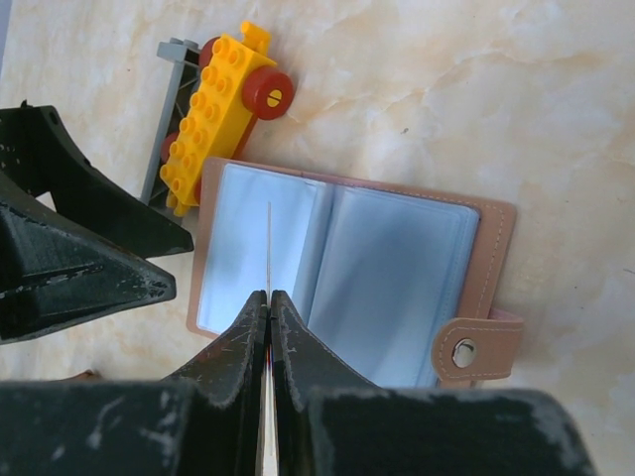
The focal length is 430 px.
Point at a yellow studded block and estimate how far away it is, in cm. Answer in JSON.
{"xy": [212, 126], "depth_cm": 24.2}
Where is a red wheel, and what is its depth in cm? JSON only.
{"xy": [268, 86], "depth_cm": 22.5}
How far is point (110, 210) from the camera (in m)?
0.260
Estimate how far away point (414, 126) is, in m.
0.192
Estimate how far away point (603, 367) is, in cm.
14.4
